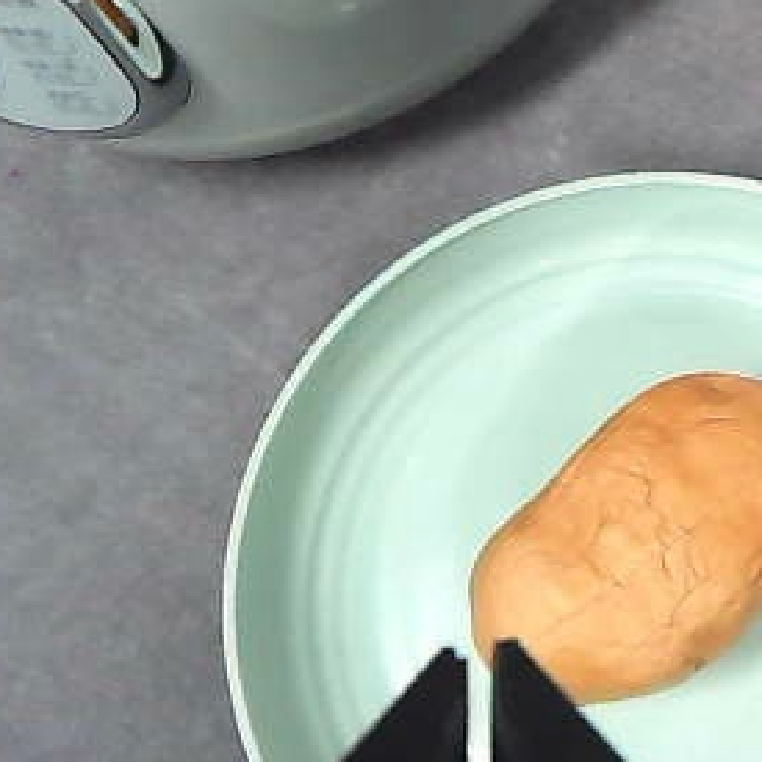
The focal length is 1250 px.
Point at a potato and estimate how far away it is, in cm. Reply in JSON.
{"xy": [707, 489], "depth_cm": 25.7}
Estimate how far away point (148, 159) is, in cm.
38.2
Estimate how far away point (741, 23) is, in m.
0.355
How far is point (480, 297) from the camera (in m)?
0.327
